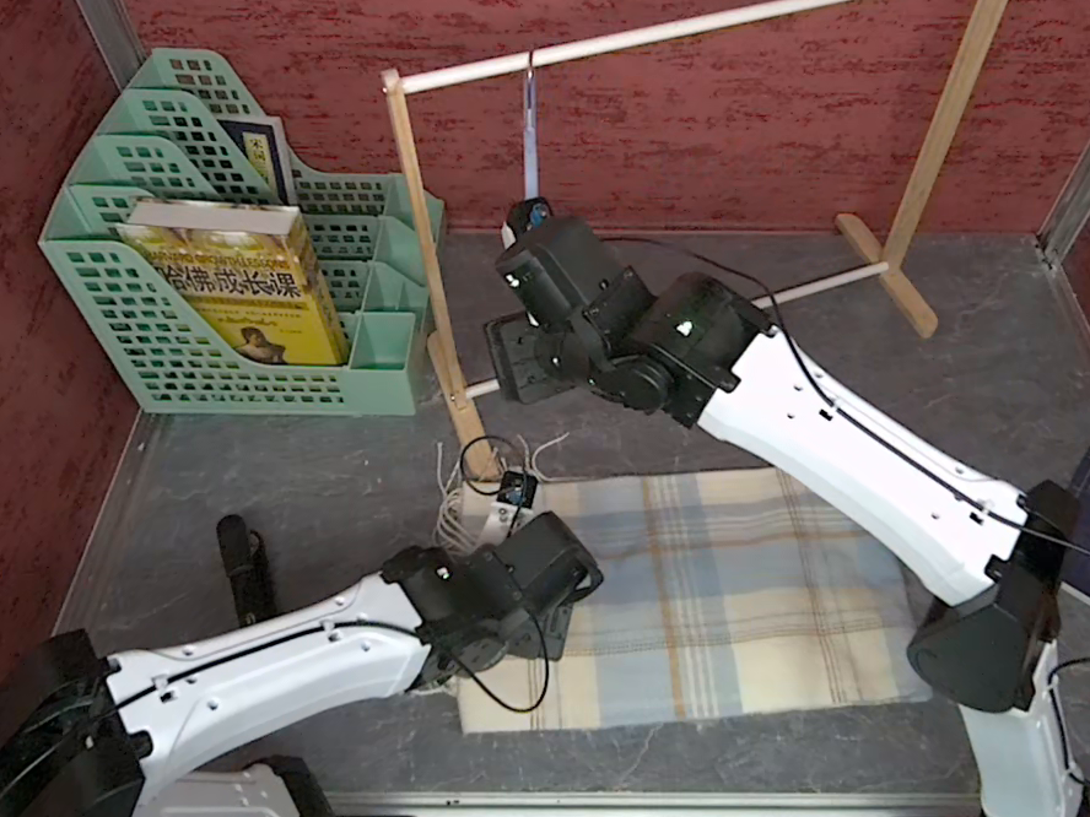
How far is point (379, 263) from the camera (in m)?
1.083
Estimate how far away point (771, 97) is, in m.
1.091
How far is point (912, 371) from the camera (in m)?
1.107
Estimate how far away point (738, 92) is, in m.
1.090
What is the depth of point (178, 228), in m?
0.853
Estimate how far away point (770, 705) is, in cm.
82.7
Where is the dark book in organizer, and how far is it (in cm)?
(262, 141), 110.4 cm
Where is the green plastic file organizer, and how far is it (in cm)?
(210, 270), 89.6 cm
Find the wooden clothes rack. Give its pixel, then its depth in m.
(897, 271), 1.179 m
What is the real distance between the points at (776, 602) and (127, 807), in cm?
61.5
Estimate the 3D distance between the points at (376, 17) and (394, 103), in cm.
35.7
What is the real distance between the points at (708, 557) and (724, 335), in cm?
46.0
